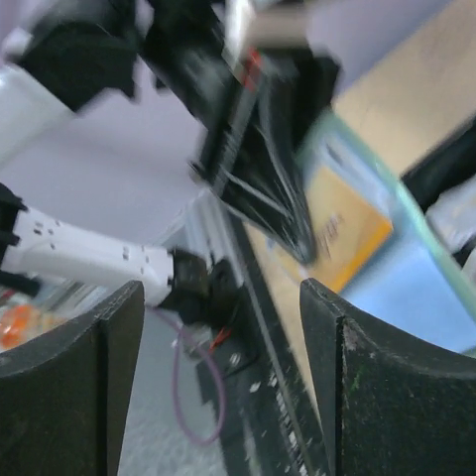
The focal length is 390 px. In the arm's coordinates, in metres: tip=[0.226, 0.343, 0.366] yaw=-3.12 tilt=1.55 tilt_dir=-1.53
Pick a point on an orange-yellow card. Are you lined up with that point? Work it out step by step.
Orange-yellow card: pixel (346, 233)
Where the gripper would land, going straight down: (460, 427)
Gap right in the picture: about 0.025 m (as if seen from straight overhead; perspective puts the point's pixel left of the landing spot)
Gap up in the picture: about 0.060 m
Picture right, in the arm's axes = (cos(yaw), sin(yaw)) = (cos(-3.12), sin(-3.12)) = (-1.000, -0.022)
Picture up, in the arm's axes = (-sin(yaw), cos(yaw)) = (0.022, -1.000)
Move = gap right * picture right + gap up * picture up = 0.025 * (-1.000, -0.022) + 0.060 * (0.022, -1.000) = (-0.024, -0.061) m
New position = tip + move = (0.226, 0.343) + (-0.024, -0.061) = (0.202, 0.282) m
Distance to move = sqrt((-0.024)^2 + (-0.061)^2) = 0.066 m
Lined up (within 0.02 m)? 0.066 >= 0.02, so no
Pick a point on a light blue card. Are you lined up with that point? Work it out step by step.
Light blue card: pixel (415, 297)
Where the gripper would land, going straight down: (460, 427)
Gap right in the picture: about 0.045 m (as if seen from straight overhead; perspective puts the point's pixel left of the landing spot)
Gap up in the picture: about 0.018 m
Picture right, in the arm's axes = (cos(yaw), sin(yaw)) = (cos(-3.12), sin(-3.12)) = (-1.000, -0.022)
Picture up, in the arm's axes = (-sin(yaw), cos(yaw)) = (0.022, -1.000)
Move = gap right * picture right + gap up * picture up = 0.045 * (-1.000, -0.022) + 0.018 * (0.022, -1.000) = (-0.045, -0.019) m
New position = tip + move = (0.226, 0.343) + (-0.045, -0.019) = (0.181, 0.324) m
Distance to move = sqrt((-0.045)^2 + (-0.019)^2) = 0.049 m
Lined up (within 0.02 m)? 0.049 >= 0.02, so no
